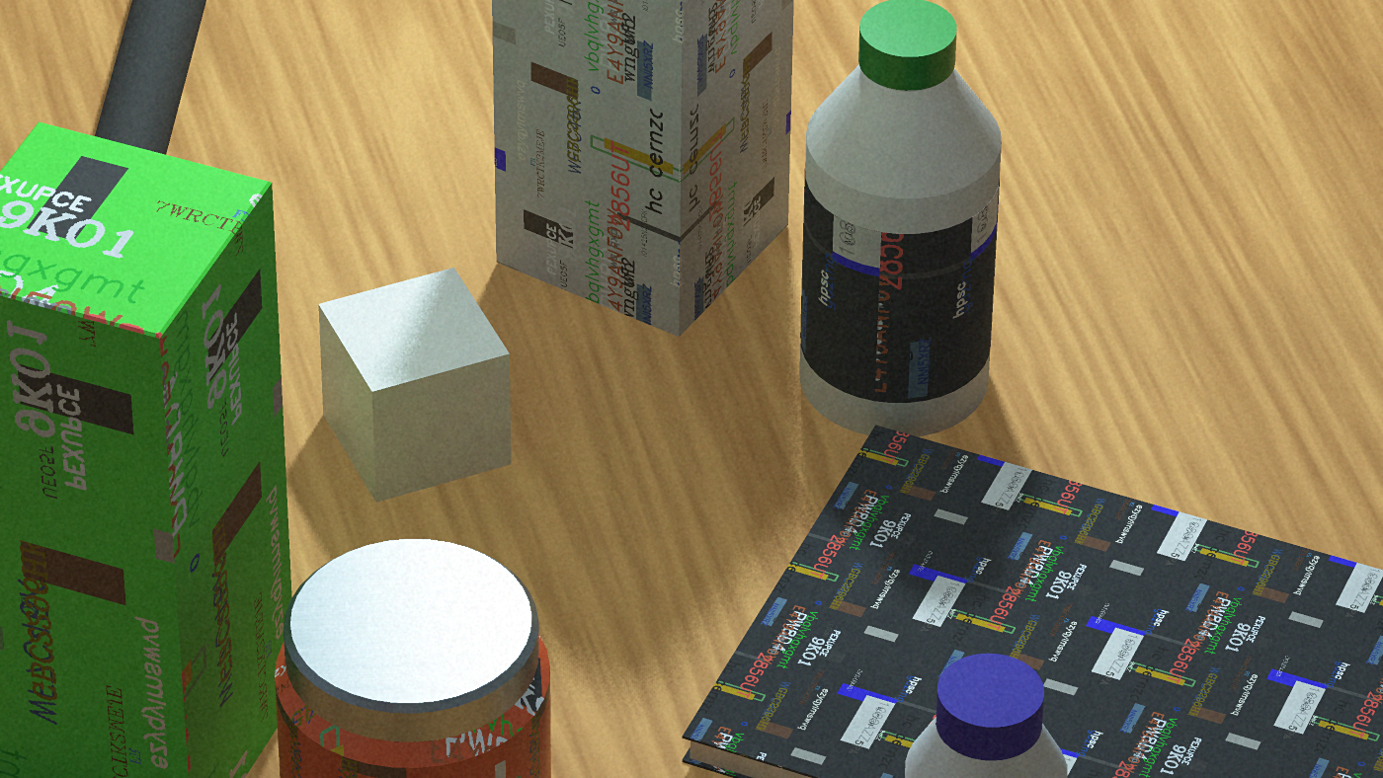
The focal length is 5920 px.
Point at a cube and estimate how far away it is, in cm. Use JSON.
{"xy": [415, 384], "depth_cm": 184.0}
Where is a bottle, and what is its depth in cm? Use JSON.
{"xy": [900, 232], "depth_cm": 183.4}
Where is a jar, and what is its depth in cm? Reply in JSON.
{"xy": [413, 668], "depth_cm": 163.9}
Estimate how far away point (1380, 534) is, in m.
1.857
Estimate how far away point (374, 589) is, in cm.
166.4
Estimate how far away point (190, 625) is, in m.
1.692
